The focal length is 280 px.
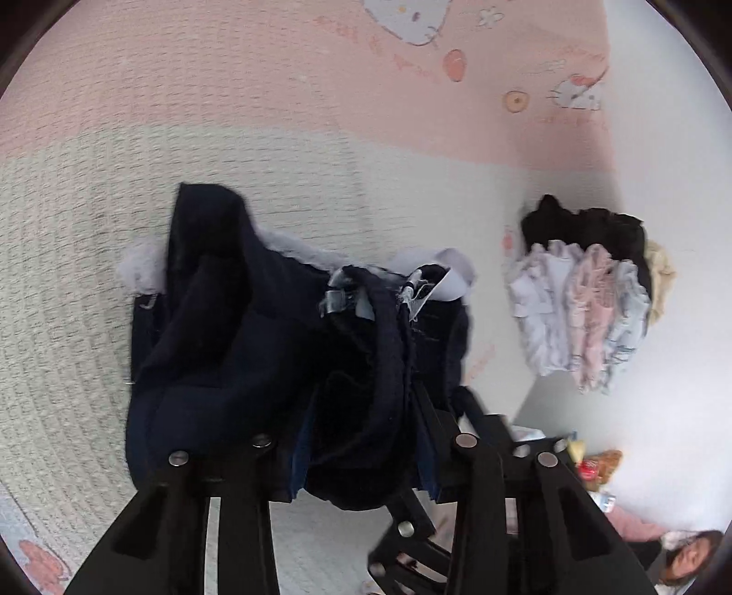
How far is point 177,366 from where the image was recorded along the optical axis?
80 mm

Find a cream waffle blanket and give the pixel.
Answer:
(69, 275)

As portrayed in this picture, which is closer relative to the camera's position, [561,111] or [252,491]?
[252,491]

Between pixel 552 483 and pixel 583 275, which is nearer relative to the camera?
pixel 552 483

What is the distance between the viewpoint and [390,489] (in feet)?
0.309

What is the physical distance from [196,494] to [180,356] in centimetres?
4.8

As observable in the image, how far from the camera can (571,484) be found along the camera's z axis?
0.146 ft

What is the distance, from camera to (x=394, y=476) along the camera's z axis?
95 millimetres

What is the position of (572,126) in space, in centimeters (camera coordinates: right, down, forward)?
(49.1, -42.9, 41.3)

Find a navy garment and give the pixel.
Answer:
(220, 330)

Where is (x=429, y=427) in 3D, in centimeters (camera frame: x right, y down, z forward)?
(2.0, 3.5, 7.8)

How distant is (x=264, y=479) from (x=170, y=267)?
86 millimetres

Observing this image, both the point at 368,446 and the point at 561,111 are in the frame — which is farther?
the point at 561,111

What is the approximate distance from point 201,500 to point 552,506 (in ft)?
0.278

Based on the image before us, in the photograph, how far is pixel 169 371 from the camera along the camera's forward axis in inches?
3.11

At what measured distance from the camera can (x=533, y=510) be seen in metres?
0.045

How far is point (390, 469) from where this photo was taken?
0.095 m

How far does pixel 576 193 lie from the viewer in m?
0.477

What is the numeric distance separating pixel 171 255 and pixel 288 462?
8.8cm
